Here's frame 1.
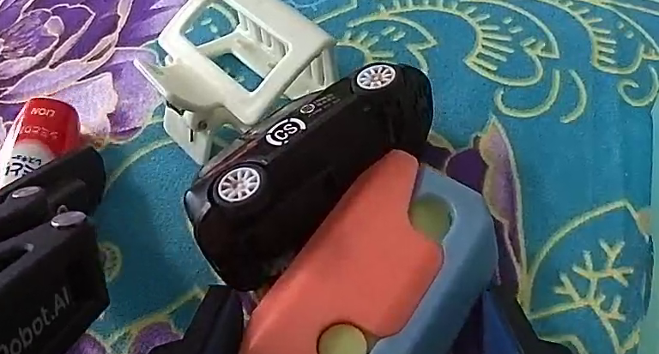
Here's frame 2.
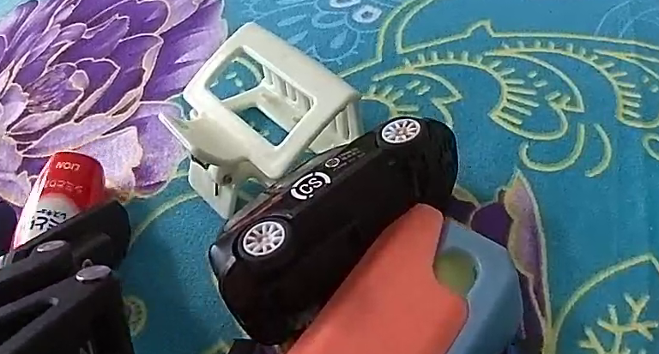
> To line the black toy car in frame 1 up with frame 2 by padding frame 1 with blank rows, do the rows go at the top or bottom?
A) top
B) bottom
A
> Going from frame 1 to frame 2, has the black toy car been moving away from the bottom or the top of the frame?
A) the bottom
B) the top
B
